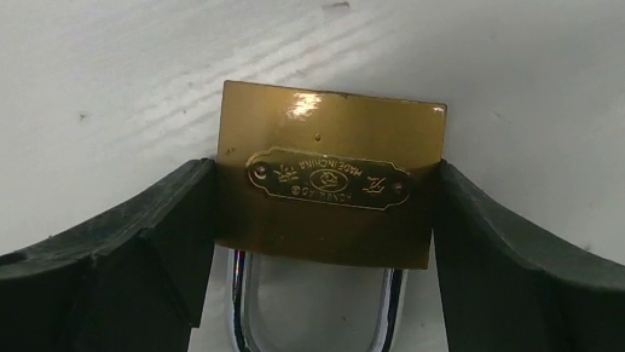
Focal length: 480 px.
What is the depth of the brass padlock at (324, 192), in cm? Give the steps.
Physical span ≈ 5.0 cm
Edges: (317, 260), (336, 92)
Span in pixels = √((336 − 317)² + (260 − 92)²) = 169 px
Distance = focal length × physical span / span in pixels = 480 × 5.0 / 169 = 14.2 cm
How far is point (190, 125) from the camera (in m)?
0.154
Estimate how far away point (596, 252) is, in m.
0.154
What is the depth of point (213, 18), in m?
0.152
